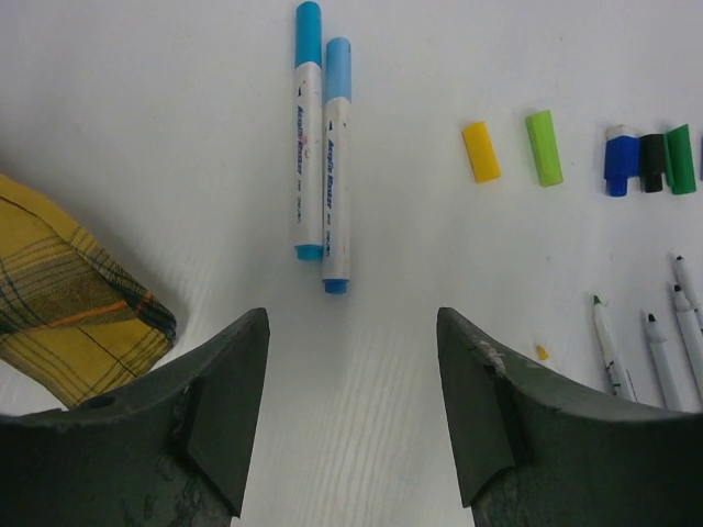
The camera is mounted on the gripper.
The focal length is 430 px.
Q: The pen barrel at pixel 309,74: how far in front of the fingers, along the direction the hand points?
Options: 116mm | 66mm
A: 116mm
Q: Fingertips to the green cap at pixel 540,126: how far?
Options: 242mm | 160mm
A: 160mm
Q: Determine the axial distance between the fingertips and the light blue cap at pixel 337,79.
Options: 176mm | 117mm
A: 117mm
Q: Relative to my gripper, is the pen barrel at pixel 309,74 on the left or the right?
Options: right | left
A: left
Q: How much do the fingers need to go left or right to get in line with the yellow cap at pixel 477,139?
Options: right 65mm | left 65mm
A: right 65mm
